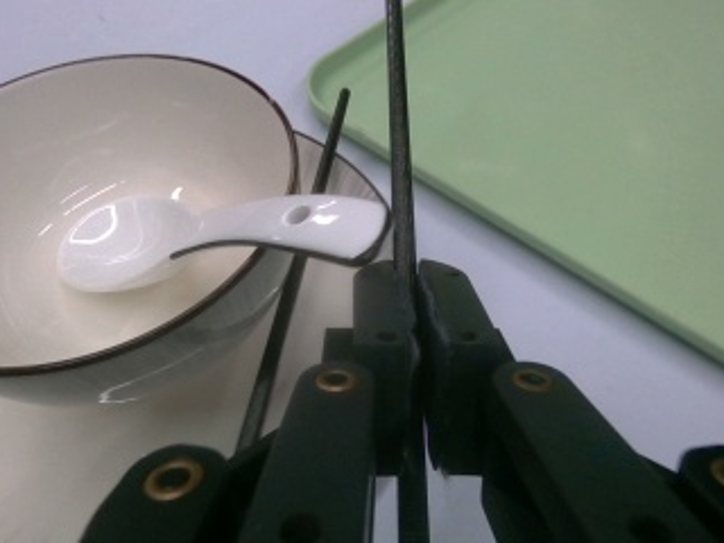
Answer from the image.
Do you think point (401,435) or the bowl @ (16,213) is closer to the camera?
point (401,435)
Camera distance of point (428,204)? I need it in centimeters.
22.7 cm
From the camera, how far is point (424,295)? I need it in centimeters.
9.6 cm
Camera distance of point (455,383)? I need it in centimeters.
7.8 cm
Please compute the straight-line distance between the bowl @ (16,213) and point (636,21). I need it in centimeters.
35.7 cm
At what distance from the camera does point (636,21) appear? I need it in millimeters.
313 mm
